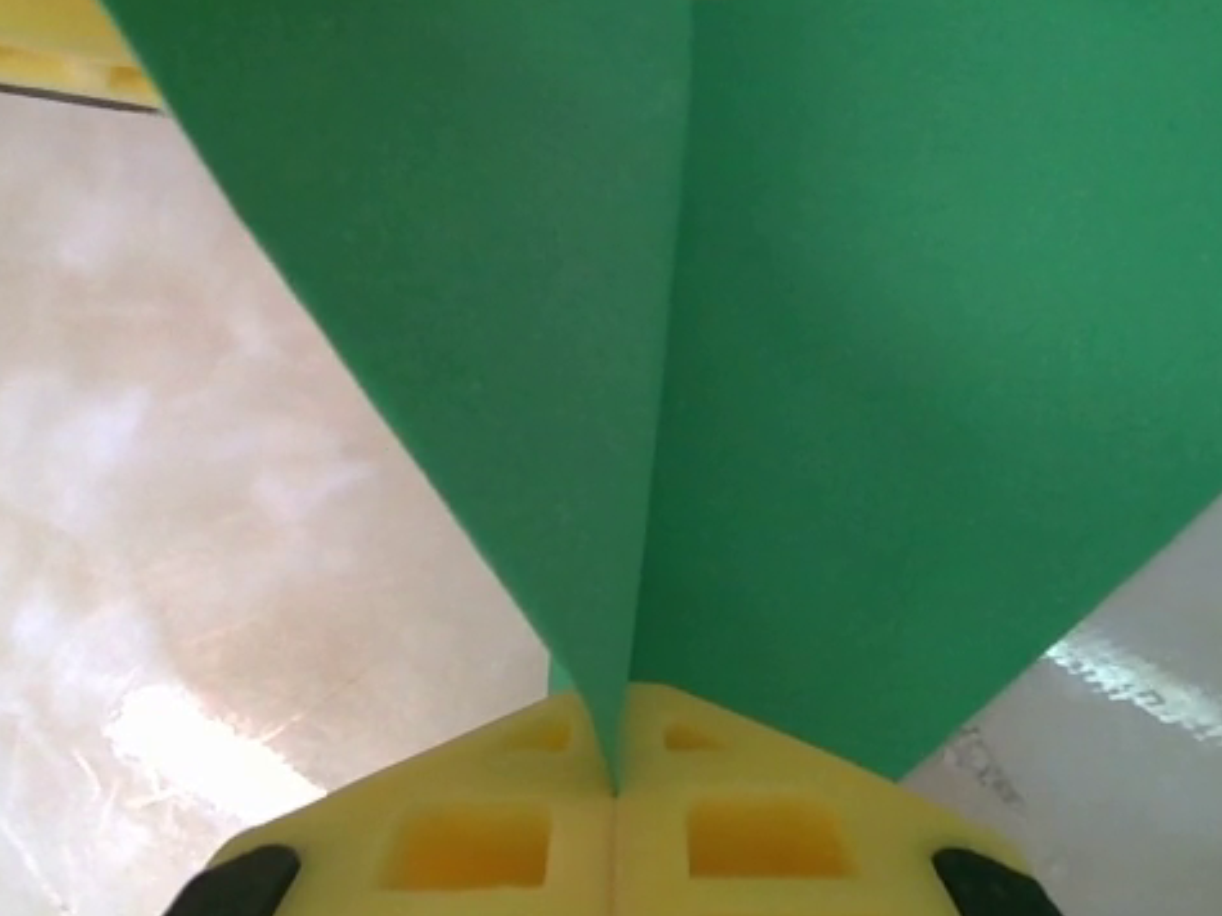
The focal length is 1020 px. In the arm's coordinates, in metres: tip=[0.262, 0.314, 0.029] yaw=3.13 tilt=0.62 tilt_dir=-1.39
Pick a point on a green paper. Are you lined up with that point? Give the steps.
Green paper: at (1058, 176)
Going straight down, the gripper lands at: (647, 696)
Offset right in the image: about 0.047 m
Offset up in the image: about 0.058 m
Image right, in the arm's axes = (cos(yaw), sin(yaw)) = (cos(3.13), sin(3.13)) = (-1.000, 0.012)
Image up, in the arm's axes = (-sin(yaw), cos(yaw)) = (-0.012, -1.000)
Move = offset right * image right + offset up * image up = 0.047 * (-1.000, 0.012) + 0.058 * (-0.012, -1.000) = (-0.048, -0.057) m
New position = tip + move = (0.262, 0.314) + (-0.048, -0.057) = (0.214, 0.257) m
Length of the move = sqrt((-0.048)^2 + (-0.057)^2) = 0.075 m
Lined up (within 0.02 m)? 0.075 >= 0.02, so no
